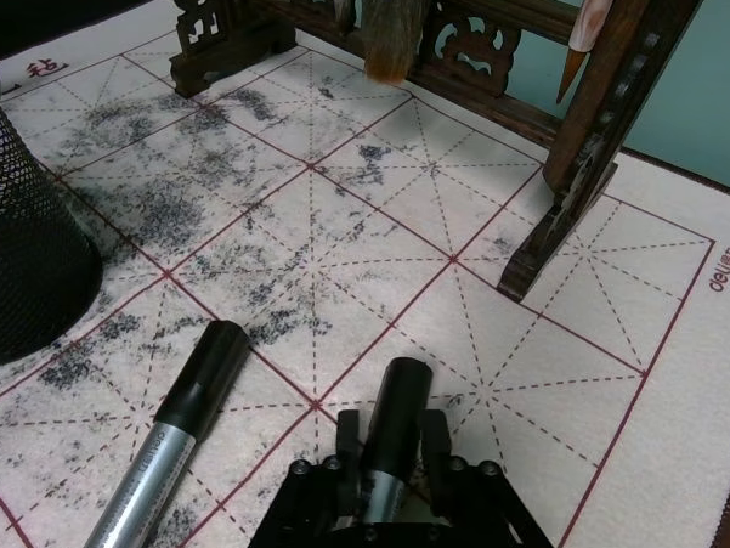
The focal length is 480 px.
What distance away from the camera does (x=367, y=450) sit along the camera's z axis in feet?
0.57

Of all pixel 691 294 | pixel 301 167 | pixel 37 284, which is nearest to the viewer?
pixel 37 284

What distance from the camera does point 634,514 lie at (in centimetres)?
17.1

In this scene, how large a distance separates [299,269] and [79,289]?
0.10 metres

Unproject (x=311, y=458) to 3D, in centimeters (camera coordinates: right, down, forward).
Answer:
(-2.1, 7.1, 18.4)

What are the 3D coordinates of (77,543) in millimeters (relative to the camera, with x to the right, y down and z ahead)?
(-100, 94, 166)

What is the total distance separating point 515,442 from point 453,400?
0.095 feet

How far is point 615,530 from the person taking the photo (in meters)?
0.17

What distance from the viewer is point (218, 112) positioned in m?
0.32

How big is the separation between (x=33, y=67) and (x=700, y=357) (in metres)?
0.45

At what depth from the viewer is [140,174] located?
27.7cm

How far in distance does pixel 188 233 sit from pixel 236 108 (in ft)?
0.37

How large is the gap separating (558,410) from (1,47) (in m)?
0.45

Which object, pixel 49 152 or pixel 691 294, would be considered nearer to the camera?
pixel 691 294

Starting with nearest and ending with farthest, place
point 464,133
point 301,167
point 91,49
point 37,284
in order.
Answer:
point 37,284
point 301,167
point 464,133
point 91,49

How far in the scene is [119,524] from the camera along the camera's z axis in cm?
15.6

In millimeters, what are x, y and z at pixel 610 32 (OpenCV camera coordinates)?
(90, -88, 173)

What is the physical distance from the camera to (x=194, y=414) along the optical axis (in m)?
0.18

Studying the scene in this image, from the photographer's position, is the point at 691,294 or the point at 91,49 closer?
the point at 691,294

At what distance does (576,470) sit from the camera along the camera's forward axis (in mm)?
180

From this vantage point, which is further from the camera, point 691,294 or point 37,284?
point 691,294

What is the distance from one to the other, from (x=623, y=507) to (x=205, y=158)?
270mm

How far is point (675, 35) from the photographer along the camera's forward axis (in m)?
0.16
